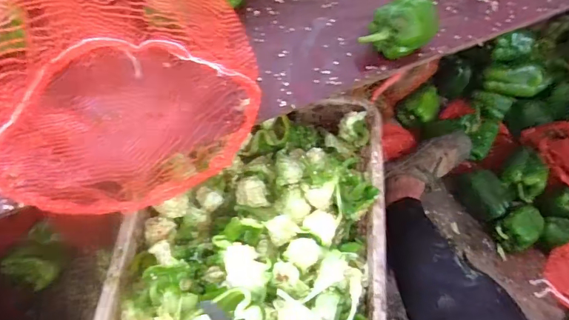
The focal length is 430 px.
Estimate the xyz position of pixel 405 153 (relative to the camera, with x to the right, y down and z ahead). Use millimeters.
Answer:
(252, -13, 883)

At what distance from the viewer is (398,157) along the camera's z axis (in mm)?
882

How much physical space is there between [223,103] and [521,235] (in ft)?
2.168

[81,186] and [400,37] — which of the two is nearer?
[81,186]

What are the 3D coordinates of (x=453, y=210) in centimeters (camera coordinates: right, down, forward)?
(38.2, 11.5, 95.4)

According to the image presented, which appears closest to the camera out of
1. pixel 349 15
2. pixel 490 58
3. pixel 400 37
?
pixel 400 37

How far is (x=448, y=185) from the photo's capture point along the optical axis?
0.964 metres

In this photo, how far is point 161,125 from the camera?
57.5 centimetres

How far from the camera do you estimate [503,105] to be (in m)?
0.994

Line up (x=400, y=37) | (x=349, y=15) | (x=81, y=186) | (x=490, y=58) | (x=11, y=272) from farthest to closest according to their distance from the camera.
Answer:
(x=490, y=58) → (x=11, y=272) → (x=349, y=15) → (x=400, y=37) → (x=81, y=186)

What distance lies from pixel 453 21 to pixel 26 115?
2.103ft

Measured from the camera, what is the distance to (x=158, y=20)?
591mm

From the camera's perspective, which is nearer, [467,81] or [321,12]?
[321,12]

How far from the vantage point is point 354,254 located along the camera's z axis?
23.72 inches

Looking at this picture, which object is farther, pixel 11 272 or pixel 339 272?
pixel 11 272

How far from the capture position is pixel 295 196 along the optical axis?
2.047 feet

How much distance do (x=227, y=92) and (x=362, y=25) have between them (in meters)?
0.250

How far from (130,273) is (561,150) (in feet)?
3.214

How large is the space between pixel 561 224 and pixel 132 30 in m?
0.865

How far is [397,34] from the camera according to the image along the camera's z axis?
608mm

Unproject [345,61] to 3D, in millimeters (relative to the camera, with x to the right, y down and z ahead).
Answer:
(92, -148, 646)

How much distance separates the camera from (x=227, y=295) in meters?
0.502

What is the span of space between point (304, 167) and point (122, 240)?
0.271 meters
